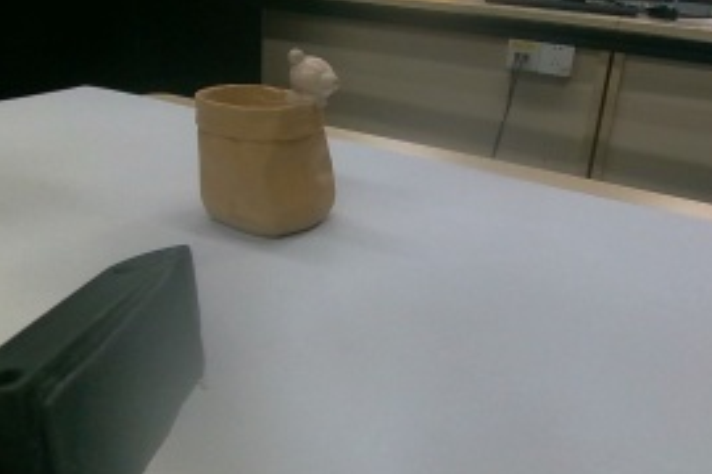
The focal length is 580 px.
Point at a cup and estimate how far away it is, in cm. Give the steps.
Pixel: (265, 161)
Edge pixels: (199, 143), (325, 143)
Apparent span = 325 - 199 = 126 px
True span ≈ 7.4 cm
Distance from the camera = focal length × true span / apparent span = 580 × 7.4 / 126 = 34.1 cm
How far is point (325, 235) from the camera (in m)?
0.355
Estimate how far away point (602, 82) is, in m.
1.441
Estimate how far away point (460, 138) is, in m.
1.640
